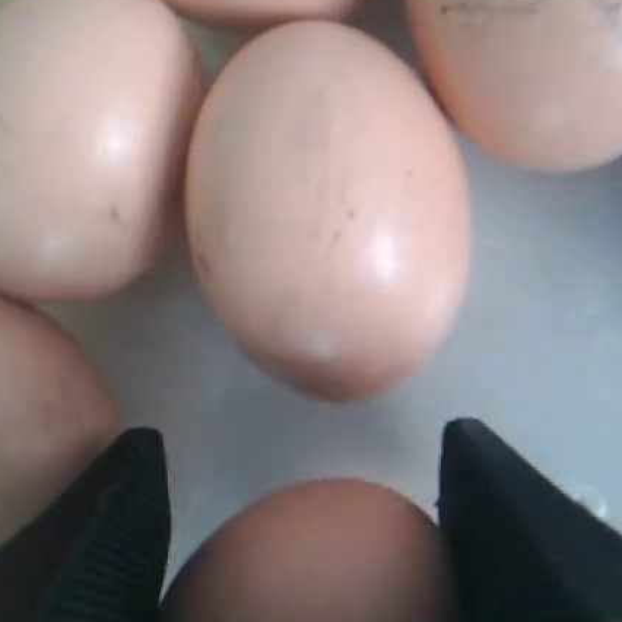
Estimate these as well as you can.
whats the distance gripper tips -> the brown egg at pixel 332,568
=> 2.9 cm
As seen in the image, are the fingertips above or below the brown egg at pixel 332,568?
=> above
